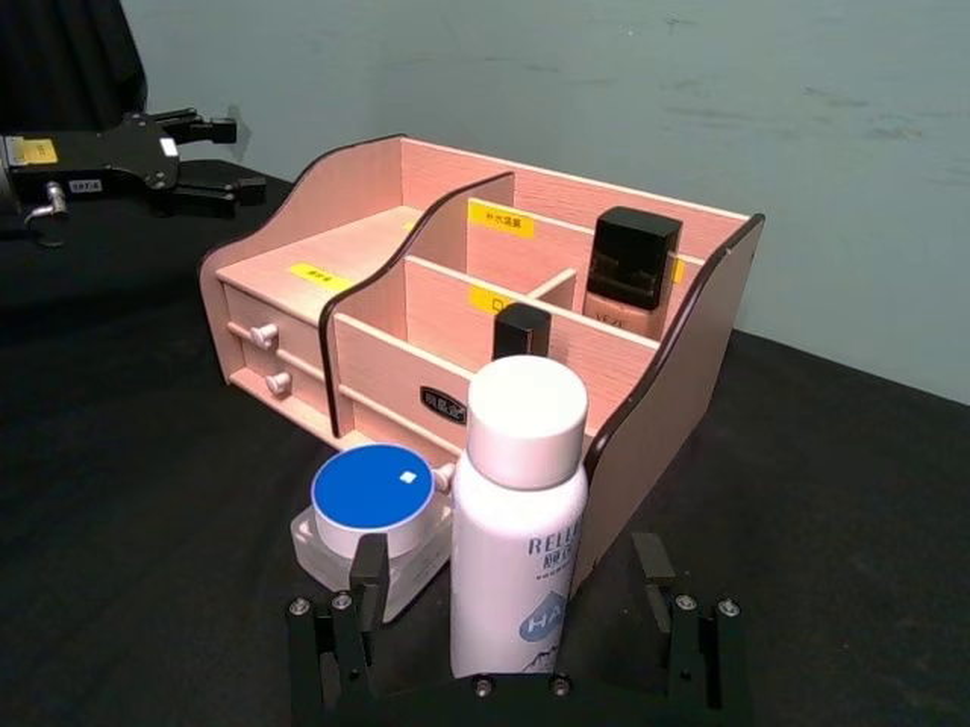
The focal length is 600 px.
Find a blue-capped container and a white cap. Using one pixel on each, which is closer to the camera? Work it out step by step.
Blue-capped container: pixel (372, 488), depth ≈ 26.0 cm
White cap: pixel (526, 400), depth ≈ 17.1 cm
Comparison: 17.1 < 26.0
Closer to the camera: white cap
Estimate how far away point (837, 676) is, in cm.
25.1
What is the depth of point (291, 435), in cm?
36.9
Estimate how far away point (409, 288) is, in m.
0.35
